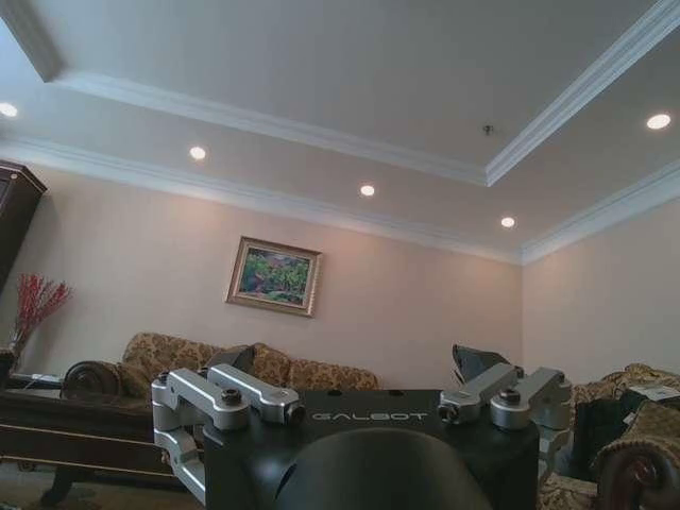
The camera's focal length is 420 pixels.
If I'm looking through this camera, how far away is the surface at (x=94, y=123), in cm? Looking through the camera, the surface at (x=94, y=123) is about 332.5cm away.
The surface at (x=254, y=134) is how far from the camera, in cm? The surface at (x=254, y=134) lies at roughly 317.3cm from the camera.
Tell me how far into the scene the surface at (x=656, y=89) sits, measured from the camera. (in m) The camera is separated from the surface at (x=656, y=89) by 2.268m.
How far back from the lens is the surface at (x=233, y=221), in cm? In camera coordinates, the surface at (x=233, y=221) has a depth of 388.9cm.
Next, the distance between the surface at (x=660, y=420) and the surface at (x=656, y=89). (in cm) Going straight from the surface at (x=660, y=420) to the surface at (x=656, y=89) covers 186.3cm.
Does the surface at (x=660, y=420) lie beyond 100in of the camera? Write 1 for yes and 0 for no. 0
